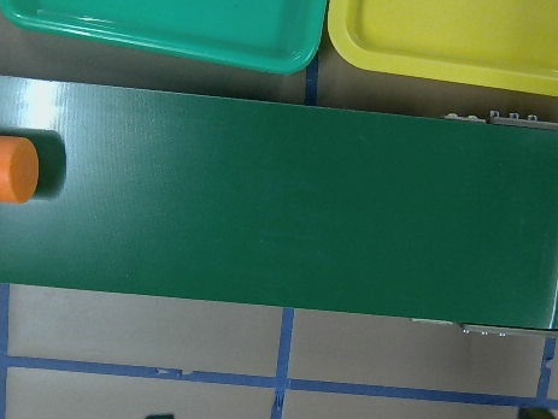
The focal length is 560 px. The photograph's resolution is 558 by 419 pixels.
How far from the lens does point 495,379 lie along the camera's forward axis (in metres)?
0.499

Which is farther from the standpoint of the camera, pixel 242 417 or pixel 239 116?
pixel 242 417

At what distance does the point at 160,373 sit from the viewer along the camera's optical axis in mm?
502

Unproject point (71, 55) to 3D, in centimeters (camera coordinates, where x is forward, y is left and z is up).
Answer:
(46.8, 16.9, 12.6)

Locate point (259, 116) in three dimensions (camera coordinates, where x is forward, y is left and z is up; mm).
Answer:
(405, 14, 67)

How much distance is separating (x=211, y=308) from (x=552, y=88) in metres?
0.336

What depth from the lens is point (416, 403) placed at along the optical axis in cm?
50.2

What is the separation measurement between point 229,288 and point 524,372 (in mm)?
286

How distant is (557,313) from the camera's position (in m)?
0.417

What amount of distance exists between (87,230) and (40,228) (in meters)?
0.034

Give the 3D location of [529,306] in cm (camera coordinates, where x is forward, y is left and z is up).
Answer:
(41.7, -19.0, -7.4)

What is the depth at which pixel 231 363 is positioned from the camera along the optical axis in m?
0.500

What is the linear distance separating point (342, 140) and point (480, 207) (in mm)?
114

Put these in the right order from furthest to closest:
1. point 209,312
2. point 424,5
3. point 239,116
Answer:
1. point 209,312
2. point 424,5
3. point 239,116

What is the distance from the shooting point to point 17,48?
0.468m

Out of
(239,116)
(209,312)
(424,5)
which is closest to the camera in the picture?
(239,116)

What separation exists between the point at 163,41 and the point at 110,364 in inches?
11.08

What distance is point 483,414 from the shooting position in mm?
503

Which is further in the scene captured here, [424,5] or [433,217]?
[424,5]

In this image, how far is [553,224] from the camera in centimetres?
41.1

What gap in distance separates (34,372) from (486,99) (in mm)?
460

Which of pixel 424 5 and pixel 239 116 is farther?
pixel 424 5

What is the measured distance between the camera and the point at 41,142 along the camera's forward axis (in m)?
0.413
